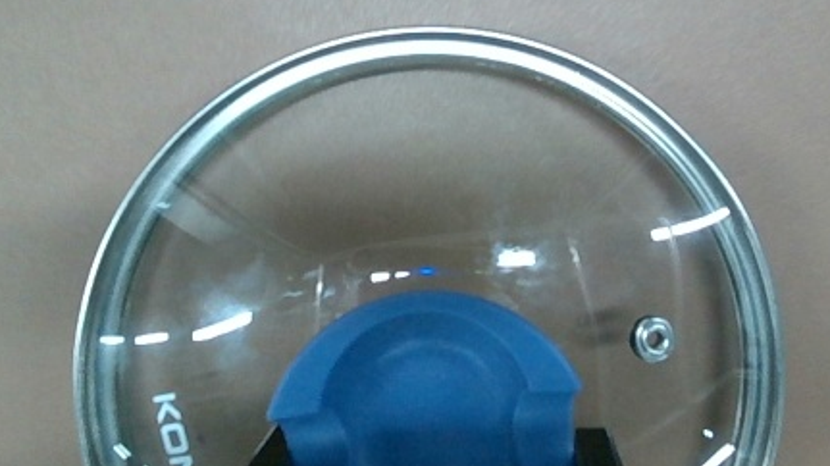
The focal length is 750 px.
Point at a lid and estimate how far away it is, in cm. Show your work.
Pixel: (393, 162)
Edge pixels: (90, 283), (772, 292)
Span in the image = √((772 − 90)² + (292 − 283)²) = 682 px
Actual span ≈ 17.1 cm
Depth = focal length × actual span / span in the image = 750 × 17.1 / 682 = 18.8 cm
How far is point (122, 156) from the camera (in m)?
0.19
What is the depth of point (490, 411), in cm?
14.1
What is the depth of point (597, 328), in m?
0.19
